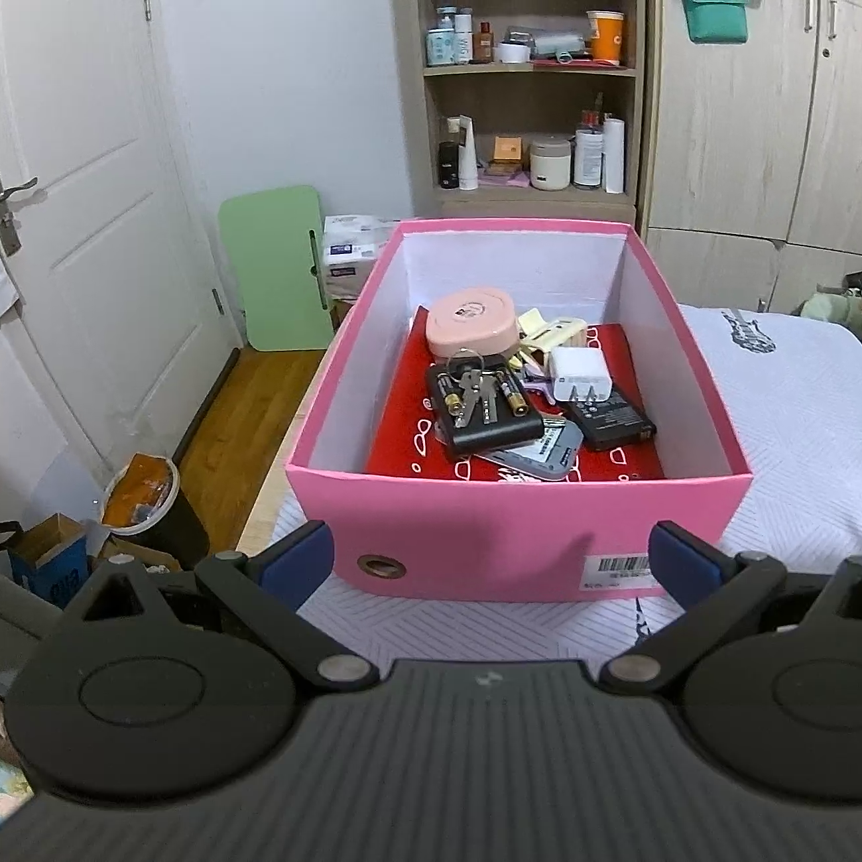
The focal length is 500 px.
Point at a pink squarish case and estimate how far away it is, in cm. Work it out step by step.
Location: (477, 318)
Edge pixels: (426, 326), (516, 318)
Apparent span = √((516 - 426)² + (326 - 318)²) = 90 px
Real span ≈ 7.1 cm
Depth = focal length · real span / apparent span = 500 · 7.1 / 90 = 39.4 cm
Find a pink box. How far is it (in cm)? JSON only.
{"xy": [466, 540], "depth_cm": 22.4}
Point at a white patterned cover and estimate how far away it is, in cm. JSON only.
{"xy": [849, 477], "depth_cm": 32.1}
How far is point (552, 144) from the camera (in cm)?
102.6
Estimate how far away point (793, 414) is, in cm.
37.8
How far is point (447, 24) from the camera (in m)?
0.853
